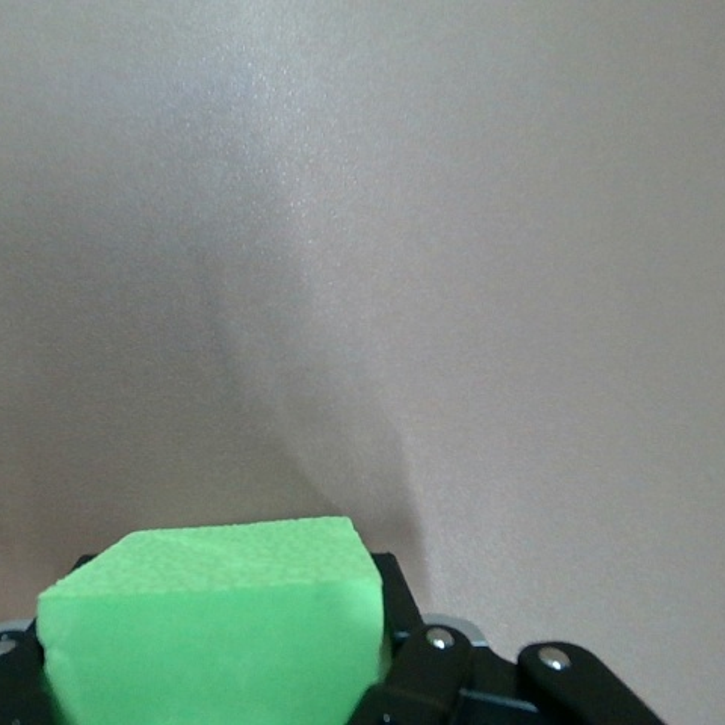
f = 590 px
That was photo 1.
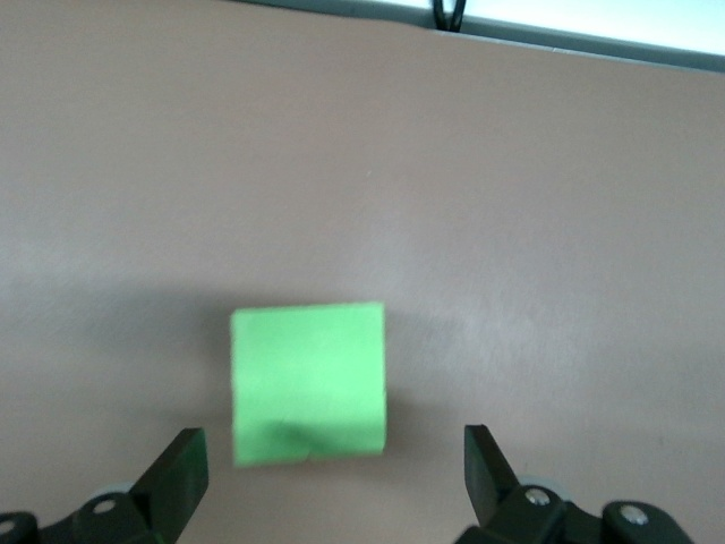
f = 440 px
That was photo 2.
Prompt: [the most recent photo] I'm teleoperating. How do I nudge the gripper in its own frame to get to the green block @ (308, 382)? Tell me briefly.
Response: Estimate: 1.1 cm left, 1.7 cm up and 0.9 cm forward.

